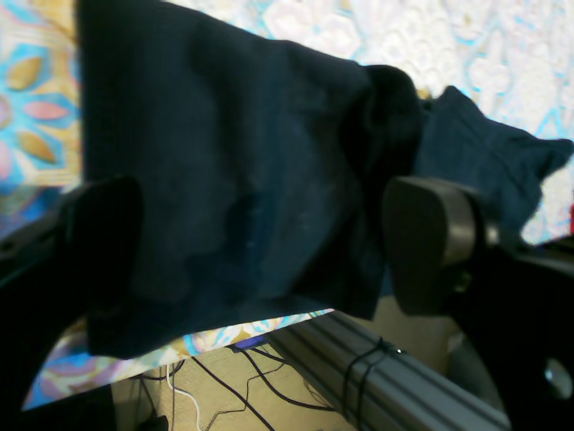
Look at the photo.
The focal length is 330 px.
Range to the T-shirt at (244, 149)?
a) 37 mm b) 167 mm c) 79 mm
b)
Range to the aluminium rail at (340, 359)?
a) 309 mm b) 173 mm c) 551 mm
a)
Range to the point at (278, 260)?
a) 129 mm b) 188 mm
b)
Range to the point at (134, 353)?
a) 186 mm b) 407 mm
a)
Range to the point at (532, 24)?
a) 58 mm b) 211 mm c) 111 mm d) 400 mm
d)
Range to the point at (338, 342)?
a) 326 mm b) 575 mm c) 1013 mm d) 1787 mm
a)
